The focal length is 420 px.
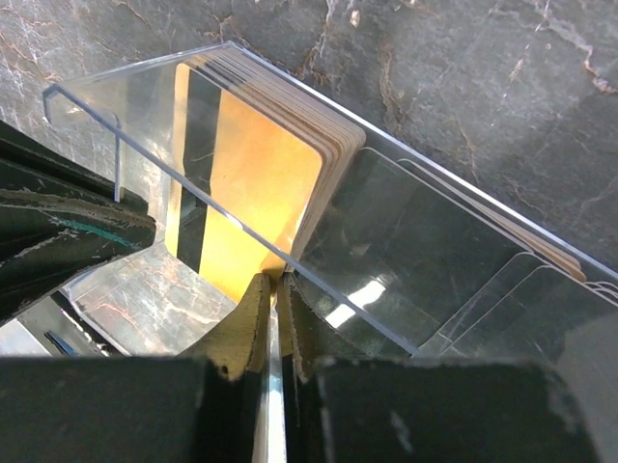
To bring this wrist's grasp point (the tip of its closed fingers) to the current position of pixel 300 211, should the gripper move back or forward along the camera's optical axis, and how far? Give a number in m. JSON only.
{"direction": "back", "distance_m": 0.023}

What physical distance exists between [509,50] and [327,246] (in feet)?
0.251

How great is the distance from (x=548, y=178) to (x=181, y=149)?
0.100m

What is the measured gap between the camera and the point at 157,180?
18.0 cm

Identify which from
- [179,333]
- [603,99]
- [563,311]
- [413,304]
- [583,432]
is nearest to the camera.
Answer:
[583,432]

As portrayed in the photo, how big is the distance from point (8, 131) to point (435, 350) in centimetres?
14.9

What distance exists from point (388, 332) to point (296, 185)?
6.9 centimetres

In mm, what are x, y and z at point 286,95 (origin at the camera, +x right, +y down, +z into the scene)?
(-7, -40, 122)

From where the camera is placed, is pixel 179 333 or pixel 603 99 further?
pixel 179 333

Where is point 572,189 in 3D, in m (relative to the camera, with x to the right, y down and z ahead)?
(0.065, -0.010, 0.107)

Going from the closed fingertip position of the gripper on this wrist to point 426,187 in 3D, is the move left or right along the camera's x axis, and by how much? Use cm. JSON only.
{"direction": "right", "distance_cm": 4.6}

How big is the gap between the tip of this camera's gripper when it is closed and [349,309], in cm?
3.1

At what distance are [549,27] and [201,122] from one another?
3.52 inches

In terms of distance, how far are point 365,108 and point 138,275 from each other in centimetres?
18.1

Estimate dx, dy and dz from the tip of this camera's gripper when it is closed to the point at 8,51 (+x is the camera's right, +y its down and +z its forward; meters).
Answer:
(-0.138, -0.108, 0.047)

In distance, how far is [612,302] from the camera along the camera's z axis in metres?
0.114

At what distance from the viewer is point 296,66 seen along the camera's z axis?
0.412 ft

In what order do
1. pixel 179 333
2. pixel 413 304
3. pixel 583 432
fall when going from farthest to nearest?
pixel 179 333
pixel 413 304
pixel 583 432

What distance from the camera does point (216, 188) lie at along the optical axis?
125 millimetres

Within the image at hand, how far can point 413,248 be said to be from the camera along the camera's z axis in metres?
0.134

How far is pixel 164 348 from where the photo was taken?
278 millimetres

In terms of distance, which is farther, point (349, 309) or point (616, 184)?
point (349, 309)

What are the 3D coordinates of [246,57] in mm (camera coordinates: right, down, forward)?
(-20, -55, 131)

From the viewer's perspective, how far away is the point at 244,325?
0.094 m

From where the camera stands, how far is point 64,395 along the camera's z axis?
0.031m

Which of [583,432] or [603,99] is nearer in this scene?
[583,432]

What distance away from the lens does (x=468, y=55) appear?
0.103 meters
